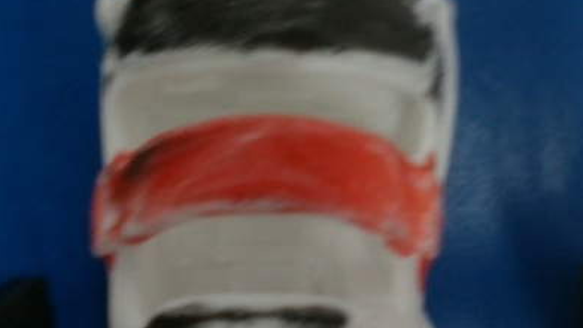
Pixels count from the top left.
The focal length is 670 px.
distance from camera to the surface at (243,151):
4 inches
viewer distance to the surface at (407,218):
4 inches
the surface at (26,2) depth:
5 inches
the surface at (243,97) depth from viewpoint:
4 inches
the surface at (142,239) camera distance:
4 inches
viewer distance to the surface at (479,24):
5 inches
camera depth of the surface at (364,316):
3 inches
